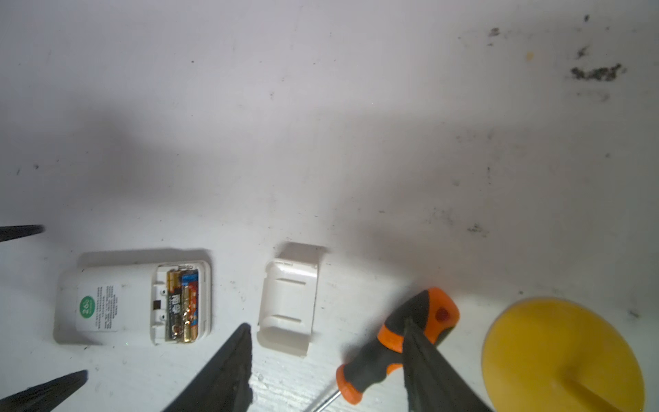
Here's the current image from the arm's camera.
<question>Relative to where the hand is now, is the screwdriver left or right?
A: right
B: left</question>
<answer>A</answer>
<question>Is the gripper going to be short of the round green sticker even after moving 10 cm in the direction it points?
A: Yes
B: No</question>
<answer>B</answer>
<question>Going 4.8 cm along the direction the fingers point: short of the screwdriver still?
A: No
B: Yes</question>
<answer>A</answer>
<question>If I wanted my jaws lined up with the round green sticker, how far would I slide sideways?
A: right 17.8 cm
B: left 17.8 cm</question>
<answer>B</answer>
